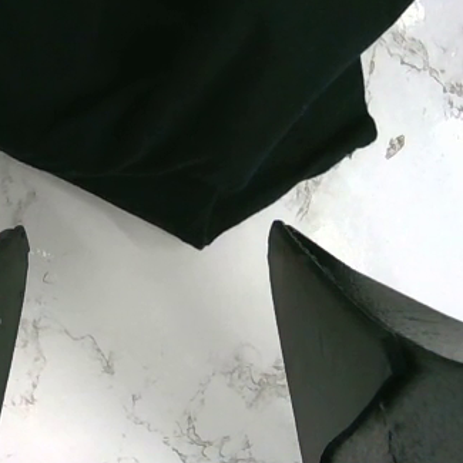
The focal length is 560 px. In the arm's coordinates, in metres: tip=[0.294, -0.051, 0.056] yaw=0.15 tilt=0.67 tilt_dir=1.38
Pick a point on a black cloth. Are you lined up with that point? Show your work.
Black cloth: pixel (148, 7)
Going straight down, the gripper lands at: (112, 191)
Offset right in the picture ≈ 0.013 m
Offset up in the picture ≈ 0.061 m
Picture right, in the arm's axes = (cos(yaw), sin(yaw)) = (cos(0.15), sin(0.15)) = (0.989, 0.149)
Picture up, in the arm's axes = (-sin(yaw), cos(yaw)) = (-0.149, 0.989)
Move = offset right × picture right + offset up × picture up = 0.013 × (0.989, 0.149) + 0.061 × (-0.149, 0.989) = (0.004, 0.062) m
Target = tip + move = (0.294, -0.051) + (0.004, 0.062) = (0.298, 0.011) m
Length of the move = √(0.004² + 0.062²) = 0.062 m
Lined up (within 0.02 m)? 0.062 ≥ 0.02, so no
